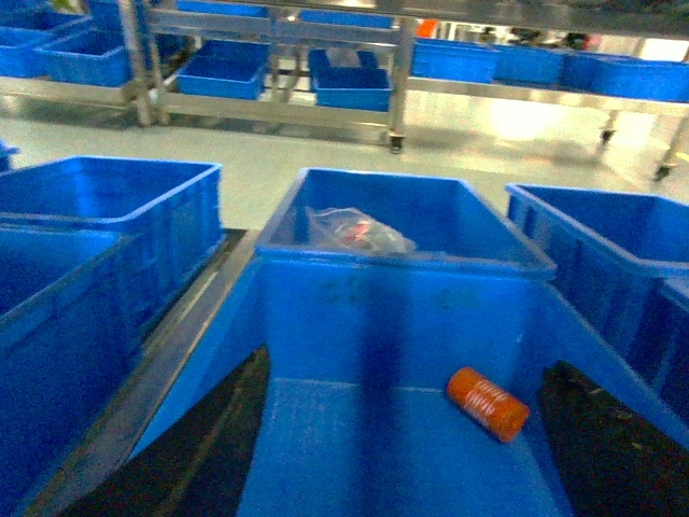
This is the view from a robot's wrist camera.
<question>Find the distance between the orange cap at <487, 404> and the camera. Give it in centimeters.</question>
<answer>46.1 cm</answer>
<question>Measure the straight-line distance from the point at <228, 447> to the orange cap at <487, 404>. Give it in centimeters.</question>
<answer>43.3 cm</answer>
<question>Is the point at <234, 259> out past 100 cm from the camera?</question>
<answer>no</answer>
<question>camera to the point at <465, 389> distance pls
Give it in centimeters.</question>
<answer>48.4 cm</answer>
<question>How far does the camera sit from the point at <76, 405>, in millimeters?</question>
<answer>419 mm</answer>
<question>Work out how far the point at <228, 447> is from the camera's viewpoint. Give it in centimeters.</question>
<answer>7.7 cm</answer>
